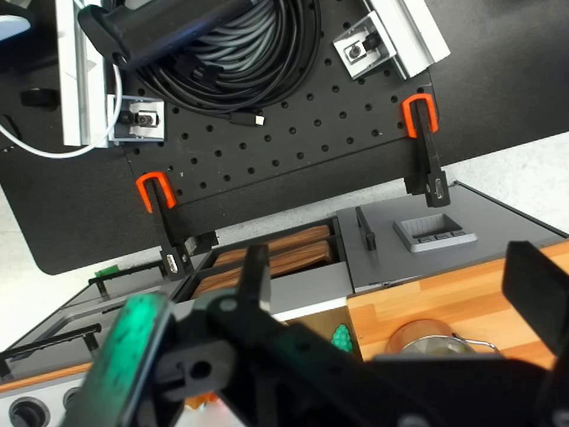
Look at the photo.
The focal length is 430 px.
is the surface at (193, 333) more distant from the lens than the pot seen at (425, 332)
no
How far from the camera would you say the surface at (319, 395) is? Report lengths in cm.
The camera is 8.7 cm from the surface at (319, 395).
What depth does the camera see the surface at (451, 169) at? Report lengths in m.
Approximately 1.121 m.
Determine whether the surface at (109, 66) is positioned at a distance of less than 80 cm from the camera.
yes
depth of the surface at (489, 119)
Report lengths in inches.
About 16.5 in from the camera.
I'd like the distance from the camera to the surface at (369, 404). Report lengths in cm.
I'd estimate 7.6 cm.
